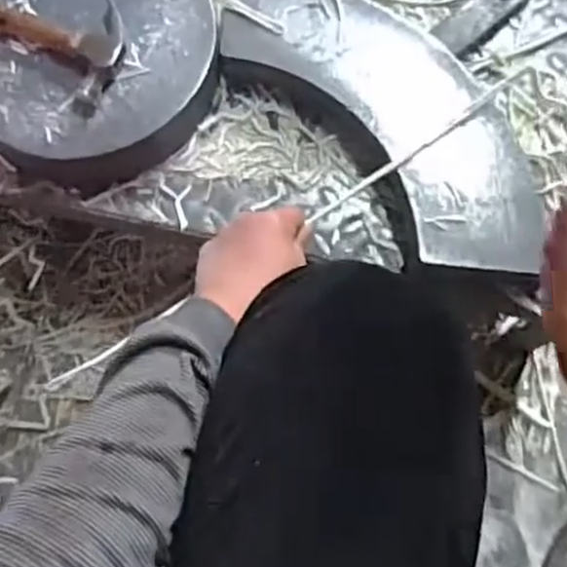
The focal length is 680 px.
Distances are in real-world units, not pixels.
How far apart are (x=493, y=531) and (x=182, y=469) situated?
0.47m

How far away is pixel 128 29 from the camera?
0.61 metres

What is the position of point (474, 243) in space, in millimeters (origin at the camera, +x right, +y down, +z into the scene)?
(160, -38, 594)

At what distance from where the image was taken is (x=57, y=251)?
33.03 inches

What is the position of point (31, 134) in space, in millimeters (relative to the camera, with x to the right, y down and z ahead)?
(-227, -134, 588)

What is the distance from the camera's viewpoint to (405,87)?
63.5cm

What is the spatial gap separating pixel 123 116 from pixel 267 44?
6.25 inches

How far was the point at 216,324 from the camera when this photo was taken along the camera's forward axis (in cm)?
45.5

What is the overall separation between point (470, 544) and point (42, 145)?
0.44 m

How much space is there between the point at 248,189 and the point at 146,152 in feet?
0.35

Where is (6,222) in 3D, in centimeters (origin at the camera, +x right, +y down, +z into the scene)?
(-35.7, -7.9, 85.6)

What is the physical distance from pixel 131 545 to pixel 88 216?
13.55 inches

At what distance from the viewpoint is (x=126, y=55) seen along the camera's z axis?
0.60 metres

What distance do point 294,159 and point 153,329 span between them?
0.27 metres

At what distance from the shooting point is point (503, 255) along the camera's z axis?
59.6 cm

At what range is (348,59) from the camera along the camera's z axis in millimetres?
640

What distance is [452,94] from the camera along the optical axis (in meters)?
0.63

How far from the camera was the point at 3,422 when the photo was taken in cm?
78.3
